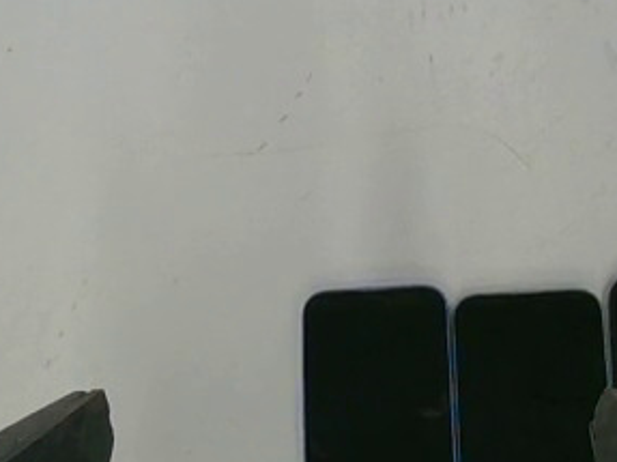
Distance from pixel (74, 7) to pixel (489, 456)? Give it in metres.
0.335

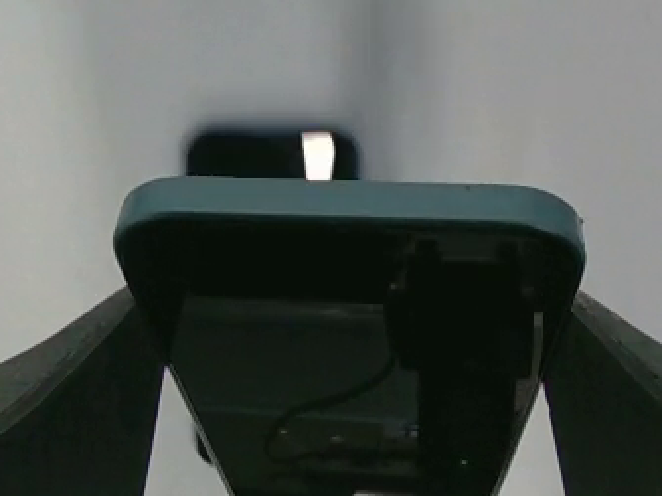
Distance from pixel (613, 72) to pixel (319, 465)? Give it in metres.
0.202

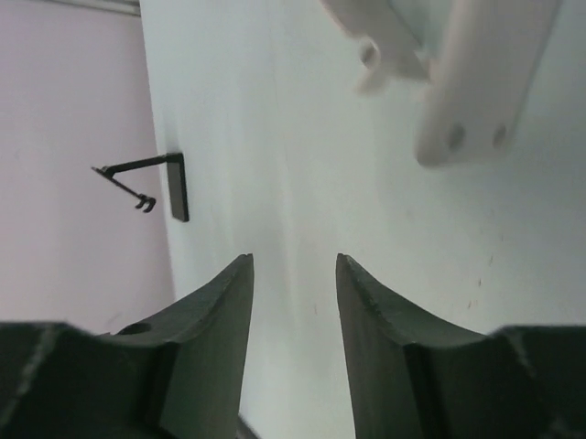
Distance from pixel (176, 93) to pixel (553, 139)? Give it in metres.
0.531

